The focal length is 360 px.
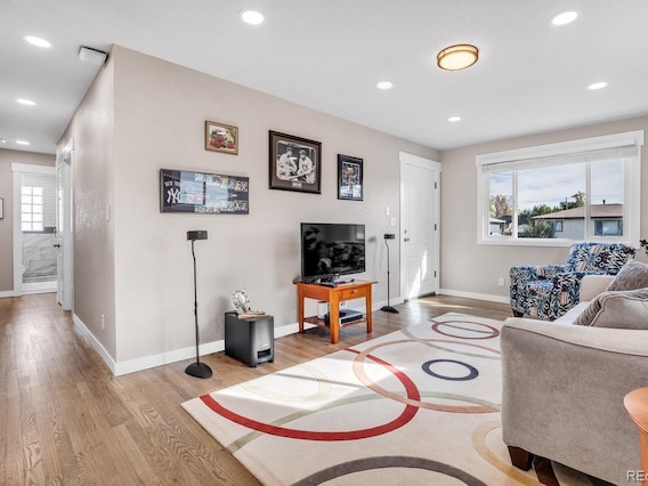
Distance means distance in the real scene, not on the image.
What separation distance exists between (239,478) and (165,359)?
171cm

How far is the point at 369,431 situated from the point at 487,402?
2.80ft

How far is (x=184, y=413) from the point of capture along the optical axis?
2.21 meters

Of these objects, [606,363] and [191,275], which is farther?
[191,275]

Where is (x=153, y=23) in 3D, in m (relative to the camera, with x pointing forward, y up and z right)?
(2.48, 1.50, -1.16)

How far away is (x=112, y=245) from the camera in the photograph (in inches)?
112

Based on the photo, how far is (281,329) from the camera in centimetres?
383

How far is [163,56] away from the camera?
295cm

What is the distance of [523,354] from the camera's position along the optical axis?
58.7 inches

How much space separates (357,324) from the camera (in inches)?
163

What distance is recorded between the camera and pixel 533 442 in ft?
4.91

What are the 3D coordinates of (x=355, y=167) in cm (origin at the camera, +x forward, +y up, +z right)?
(463, 98, 41)

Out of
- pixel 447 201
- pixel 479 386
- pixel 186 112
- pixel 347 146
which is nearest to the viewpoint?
pixel 479 386

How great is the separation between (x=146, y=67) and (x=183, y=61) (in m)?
0.29

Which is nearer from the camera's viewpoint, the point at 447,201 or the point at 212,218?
the point at 212,218

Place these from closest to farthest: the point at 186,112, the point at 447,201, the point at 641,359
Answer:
1. the point at 641,359
2. the point at 186,112
3. the point at 447,201

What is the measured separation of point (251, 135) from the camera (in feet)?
11.7

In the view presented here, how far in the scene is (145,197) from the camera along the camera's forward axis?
2942 millimetres

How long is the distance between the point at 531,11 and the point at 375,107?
1998mm

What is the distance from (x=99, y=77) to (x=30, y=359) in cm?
253

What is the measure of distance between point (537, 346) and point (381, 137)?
13.5 feet

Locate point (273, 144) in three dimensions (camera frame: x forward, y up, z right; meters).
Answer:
(3.71, 1.02, -0.52)

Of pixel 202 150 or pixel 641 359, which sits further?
pixel 202 150
